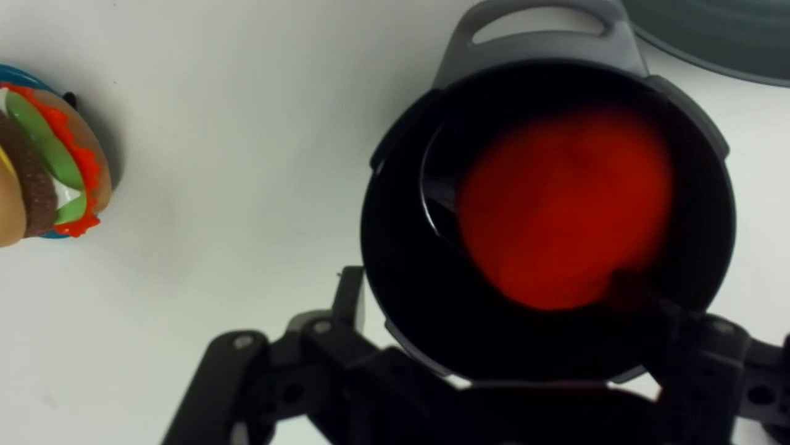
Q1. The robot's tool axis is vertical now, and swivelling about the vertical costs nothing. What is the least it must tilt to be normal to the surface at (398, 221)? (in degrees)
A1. 79 degrees

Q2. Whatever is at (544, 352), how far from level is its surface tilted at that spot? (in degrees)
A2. 68 degrees

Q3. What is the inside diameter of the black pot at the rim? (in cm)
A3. 10.5cm

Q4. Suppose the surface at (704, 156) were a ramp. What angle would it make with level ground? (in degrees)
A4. 75 degrees

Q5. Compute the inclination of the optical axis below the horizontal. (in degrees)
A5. 66 degrees

